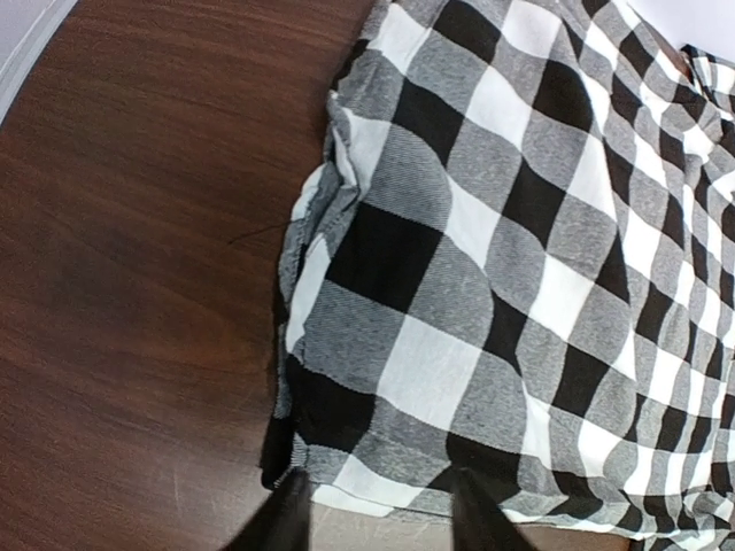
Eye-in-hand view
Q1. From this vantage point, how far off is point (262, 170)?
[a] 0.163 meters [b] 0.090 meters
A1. a

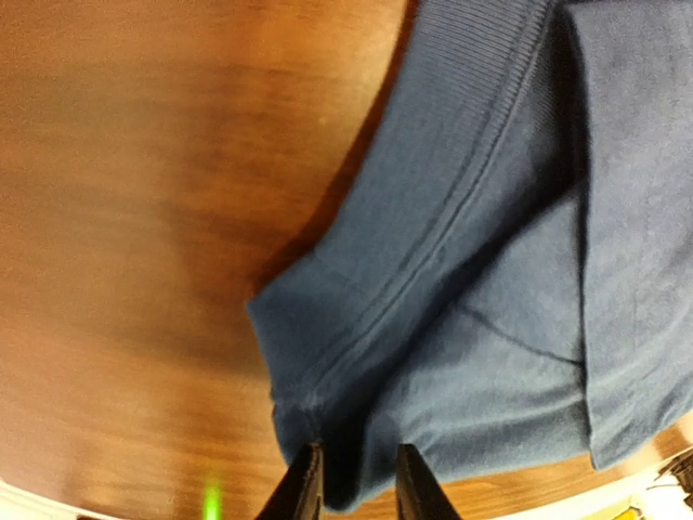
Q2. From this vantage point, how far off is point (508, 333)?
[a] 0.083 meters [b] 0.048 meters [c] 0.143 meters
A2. a

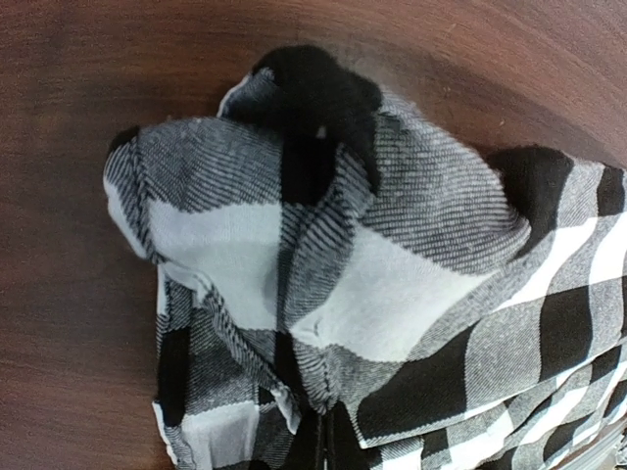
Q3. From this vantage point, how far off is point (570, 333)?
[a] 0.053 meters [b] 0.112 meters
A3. b

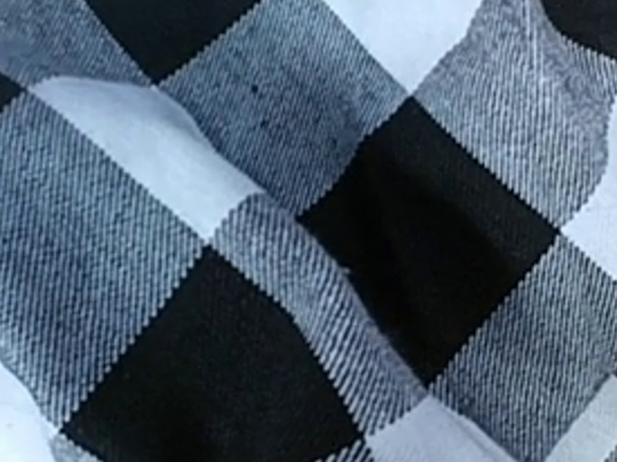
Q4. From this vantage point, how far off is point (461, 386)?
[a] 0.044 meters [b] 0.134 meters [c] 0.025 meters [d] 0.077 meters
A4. b

